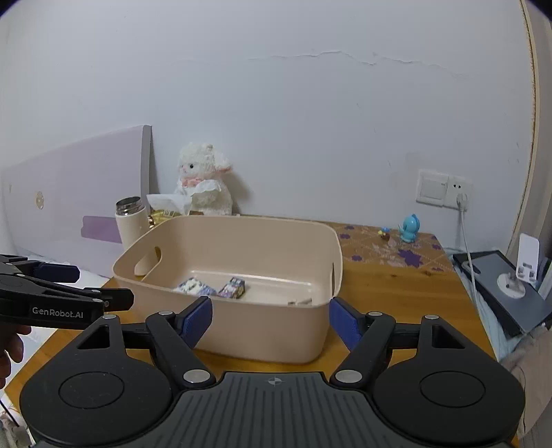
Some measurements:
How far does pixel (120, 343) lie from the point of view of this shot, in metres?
0.066m
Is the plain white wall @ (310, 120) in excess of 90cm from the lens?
no
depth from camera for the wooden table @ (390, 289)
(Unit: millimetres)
436mm
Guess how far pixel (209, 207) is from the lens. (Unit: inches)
24.7in
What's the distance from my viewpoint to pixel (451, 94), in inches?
18.0in
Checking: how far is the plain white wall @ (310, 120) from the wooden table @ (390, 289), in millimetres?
438mm
